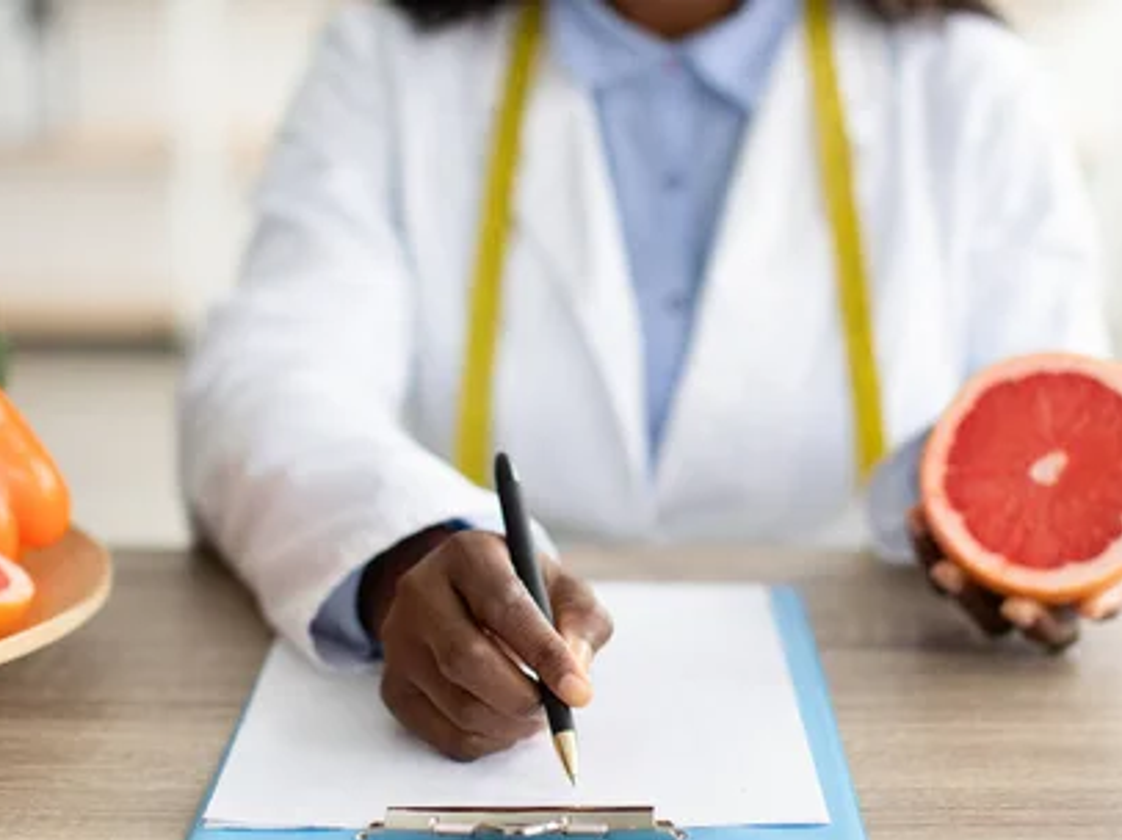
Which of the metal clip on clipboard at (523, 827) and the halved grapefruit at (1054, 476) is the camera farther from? The halved grapefruit sits farther back.
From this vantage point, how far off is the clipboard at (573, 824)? That's 91.2 centimeters.
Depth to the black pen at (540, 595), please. Estimated at 99.1 centimeters.
